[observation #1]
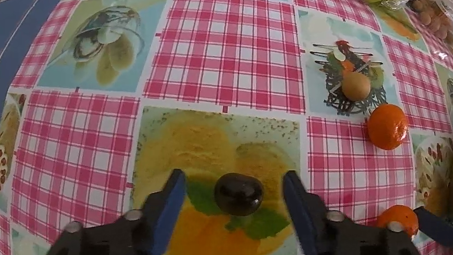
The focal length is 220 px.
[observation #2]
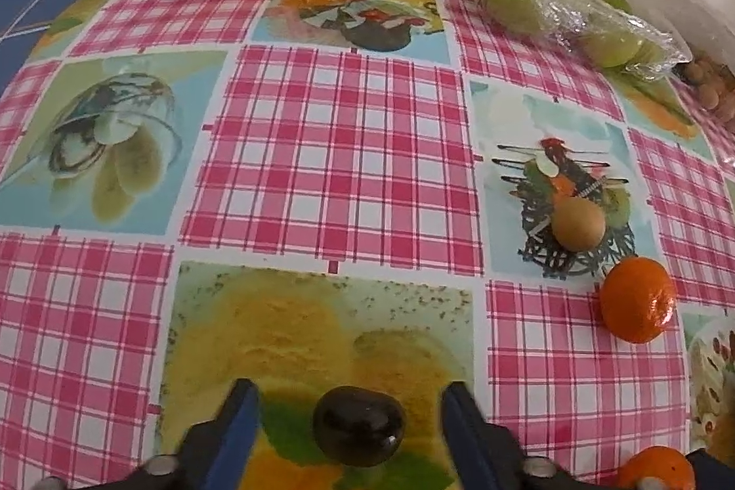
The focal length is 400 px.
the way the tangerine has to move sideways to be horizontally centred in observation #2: left.
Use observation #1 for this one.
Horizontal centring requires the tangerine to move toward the left.
